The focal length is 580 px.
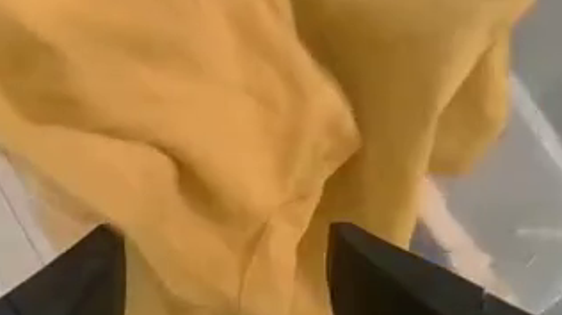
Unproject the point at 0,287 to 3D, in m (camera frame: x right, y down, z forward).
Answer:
(-0.154, 0.072, 0.297)

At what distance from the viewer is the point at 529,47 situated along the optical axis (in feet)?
1.241

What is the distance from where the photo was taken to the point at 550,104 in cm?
37.4

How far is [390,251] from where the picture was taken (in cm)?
9.6

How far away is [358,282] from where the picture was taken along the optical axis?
0.309 ft

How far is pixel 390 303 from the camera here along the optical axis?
3.32 inches

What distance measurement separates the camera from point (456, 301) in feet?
0.257

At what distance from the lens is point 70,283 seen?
73 mm

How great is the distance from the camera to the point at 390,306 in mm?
84

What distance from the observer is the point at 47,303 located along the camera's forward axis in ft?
0.221
